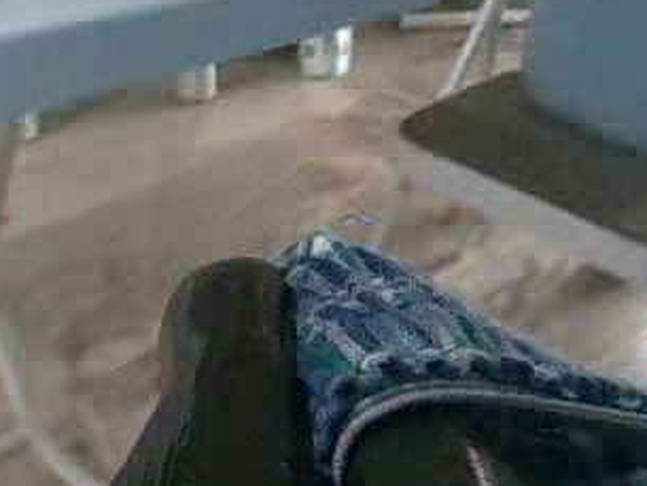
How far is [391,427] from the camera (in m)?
0.07

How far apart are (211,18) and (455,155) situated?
580 mm

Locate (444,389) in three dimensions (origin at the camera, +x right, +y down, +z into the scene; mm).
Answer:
(10, 12, 70)

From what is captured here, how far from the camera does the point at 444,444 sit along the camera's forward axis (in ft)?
0.22

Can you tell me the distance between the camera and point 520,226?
96.7 centimetres

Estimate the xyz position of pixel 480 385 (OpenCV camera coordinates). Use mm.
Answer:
(13, 12, 74)

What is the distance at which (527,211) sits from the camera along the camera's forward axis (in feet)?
3.14

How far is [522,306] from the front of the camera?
1454 millimetres

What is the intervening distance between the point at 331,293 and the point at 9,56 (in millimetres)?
342

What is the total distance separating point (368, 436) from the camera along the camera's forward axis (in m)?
0.07

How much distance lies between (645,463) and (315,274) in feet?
0.13

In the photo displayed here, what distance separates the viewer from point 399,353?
7.5 centimetres

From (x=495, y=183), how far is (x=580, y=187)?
3.68 inches

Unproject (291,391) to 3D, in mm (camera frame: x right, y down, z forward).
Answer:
(-3, 12, 71)

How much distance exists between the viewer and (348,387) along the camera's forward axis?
71 mm

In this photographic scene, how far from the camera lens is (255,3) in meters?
0.48
